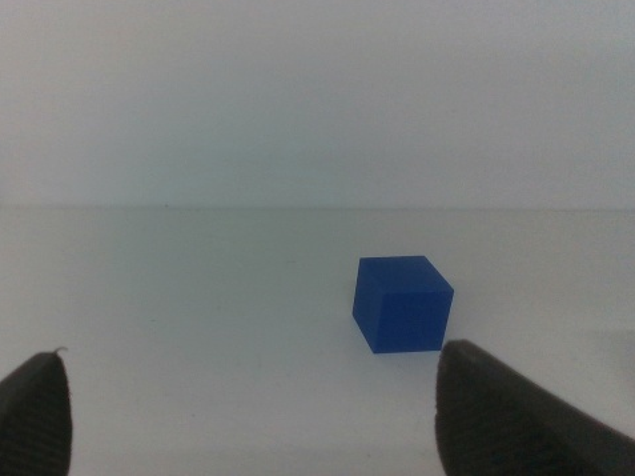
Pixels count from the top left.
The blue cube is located 31 cm from the end effector's fingertips.
